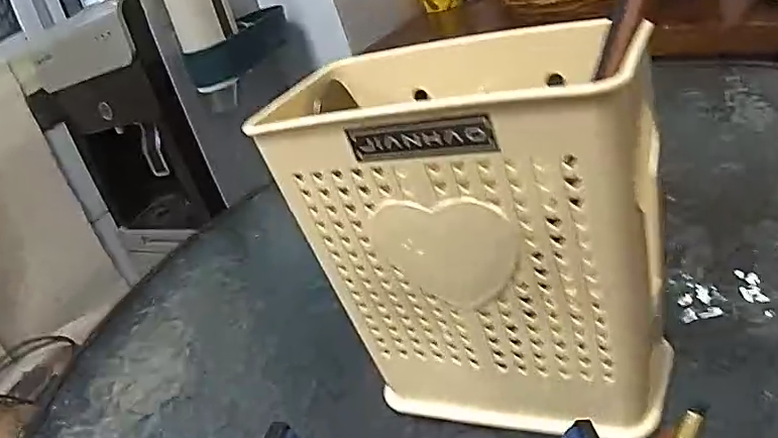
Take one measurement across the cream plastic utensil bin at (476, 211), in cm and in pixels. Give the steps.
Real size ~ 16.9 cm
Edge pixels: (445, 41), (470, 422)
Size in the image = sqrt((470 - 445)**2 + (422 - 41)**2) = 382 px
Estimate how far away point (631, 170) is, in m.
0.177
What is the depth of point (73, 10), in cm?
102.8
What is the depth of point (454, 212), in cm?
20.6
